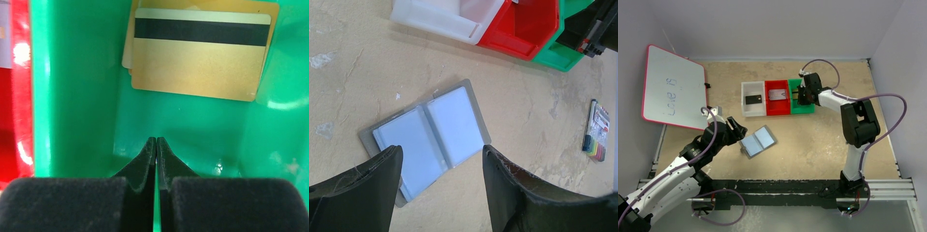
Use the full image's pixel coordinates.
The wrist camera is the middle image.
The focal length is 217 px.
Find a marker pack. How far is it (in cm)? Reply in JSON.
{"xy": [596, 131], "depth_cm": 55.2}
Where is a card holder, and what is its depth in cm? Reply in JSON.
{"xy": [430, 136], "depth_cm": 27.3}
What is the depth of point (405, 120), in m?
0.253
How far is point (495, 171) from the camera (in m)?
0.107
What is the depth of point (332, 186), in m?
0.076
